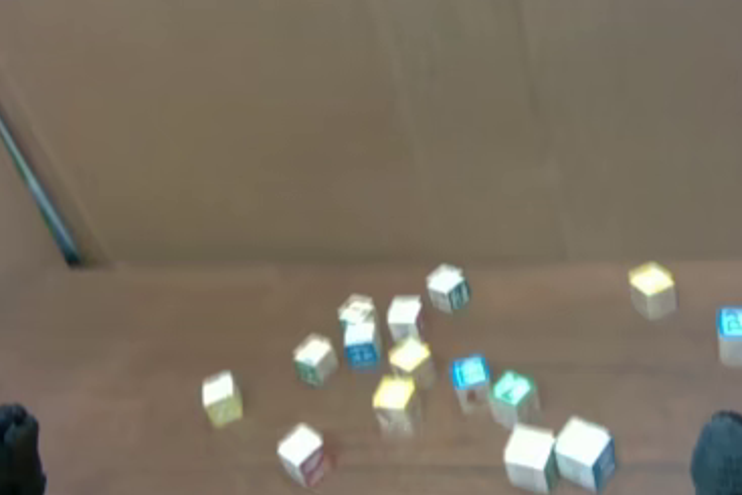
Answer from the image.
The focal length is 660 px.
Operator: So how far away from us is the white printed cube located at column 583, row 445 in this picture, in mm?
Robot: It's roughly 467 millimeters from the lens.
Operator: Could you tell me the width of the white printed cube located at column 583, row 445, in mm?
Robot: I'd say 43 millimeters.
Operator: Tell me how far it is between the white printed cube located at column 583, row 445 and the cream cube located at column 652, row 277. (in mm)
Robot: Just about 201 millimeters.
